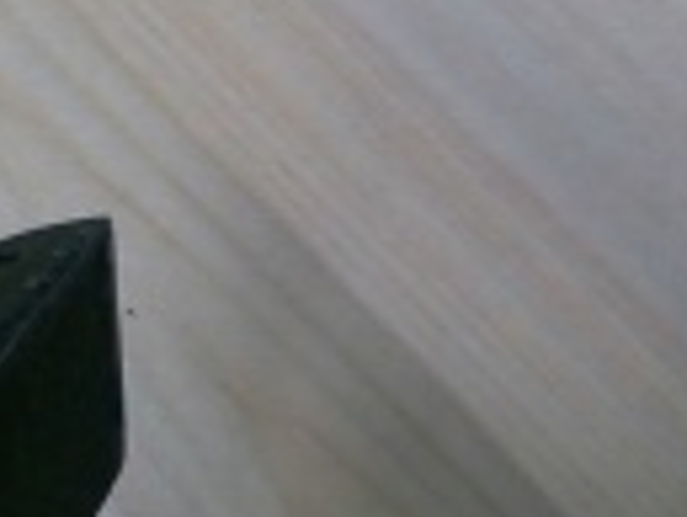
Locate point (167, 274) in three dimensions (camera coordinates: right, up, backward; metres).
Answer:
(-0.020, -0.002, -0.133)

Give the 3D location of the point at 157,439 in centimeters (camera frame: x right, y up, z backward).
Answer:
(-2.0, -2.0, -13.0)

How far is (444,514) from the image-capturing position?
125 mm

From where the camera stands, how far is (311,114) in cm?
13.5

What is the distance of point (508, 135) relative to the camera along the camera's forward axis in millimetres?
132

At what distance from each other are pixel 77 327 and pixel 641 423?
2.56 inches

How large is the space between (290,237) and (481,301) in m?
0.02

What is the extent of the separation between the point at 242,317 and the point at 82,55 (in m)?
0.04

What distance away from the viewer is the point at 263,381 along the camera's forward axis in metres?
0.13

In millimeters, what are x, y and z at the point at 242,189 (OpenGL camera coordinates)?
(-11, 8, -134)

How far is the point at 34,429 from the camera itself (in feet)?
0.26

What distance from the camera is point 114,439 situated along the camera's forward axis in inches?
3.73

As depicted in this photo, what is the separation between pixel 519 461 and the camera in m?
0.12

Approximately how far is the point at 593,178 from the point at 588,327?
17 mm

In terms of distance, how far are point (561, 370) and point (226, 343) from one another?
0.122ft

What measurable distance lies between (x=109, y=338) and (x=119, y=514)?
42 mm

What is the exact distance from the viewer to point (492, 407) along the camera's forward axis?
127 mm

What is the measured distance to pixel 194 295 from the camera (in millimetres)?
133
